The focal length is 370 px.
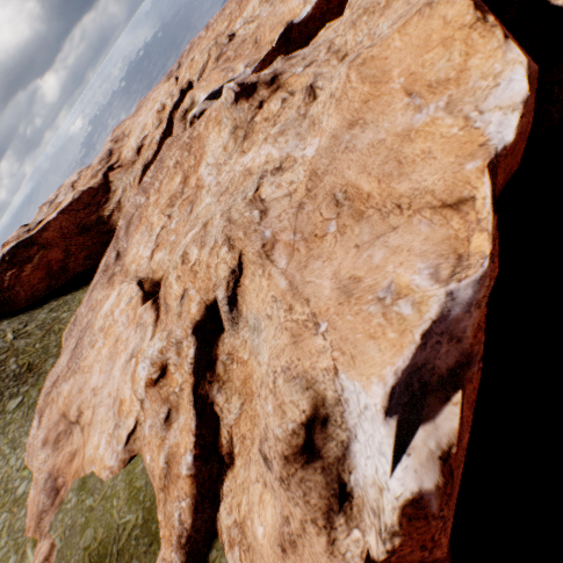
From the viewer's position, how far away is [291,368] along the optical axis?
13872mm

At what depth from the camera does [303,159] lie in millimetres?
21334

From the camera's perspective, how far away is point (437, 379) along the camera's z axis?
1201 centimetres

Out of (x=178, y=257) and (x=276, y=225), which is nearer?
(x=276, y=225)

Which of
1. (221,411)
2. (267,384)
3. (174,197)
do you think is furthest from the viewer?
(174,197)

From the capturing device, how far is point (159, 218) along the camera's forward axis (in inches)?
1327

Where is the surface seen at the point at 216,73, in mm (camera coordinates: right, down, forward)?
(-7484, -23747, 40802)

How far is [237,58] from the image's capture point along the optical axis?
44.7 metres

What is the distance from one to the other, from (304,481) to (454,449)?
489cm

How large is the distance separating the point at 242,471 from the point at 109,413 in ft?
35.5

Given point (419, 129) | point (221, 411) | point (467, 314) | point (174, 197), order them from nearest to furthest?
1. point (467, 314)
2. point (419, 129)
3. point (221, 411)
4. point (174, 197)

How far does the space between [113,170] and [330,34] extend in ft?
121

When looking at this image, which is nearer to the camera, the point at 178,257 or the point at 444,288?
the point at 444,288

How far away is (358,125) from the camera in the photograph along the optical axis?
63.3ft

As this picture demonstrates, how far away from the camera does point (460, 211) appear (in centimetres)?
1385

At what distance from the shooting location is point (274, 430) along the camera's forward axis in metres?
13.5

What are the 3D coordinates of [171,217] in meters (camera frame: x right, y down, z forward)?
(-10.09, -5.85, 32.96)

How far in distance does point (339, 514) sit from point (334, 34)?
34.7 meters

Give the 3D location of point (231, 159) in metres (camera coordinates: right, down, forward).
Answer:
(-4.26, -10.30, 30.56)

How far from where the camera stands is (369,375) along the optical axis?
12078 millimetres

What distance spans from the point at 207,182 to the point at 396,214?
2006cm

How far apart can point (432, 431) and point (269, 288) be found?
8.74 meters

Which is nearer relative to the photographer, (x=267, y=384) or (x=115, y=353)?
(x=267, y=384)
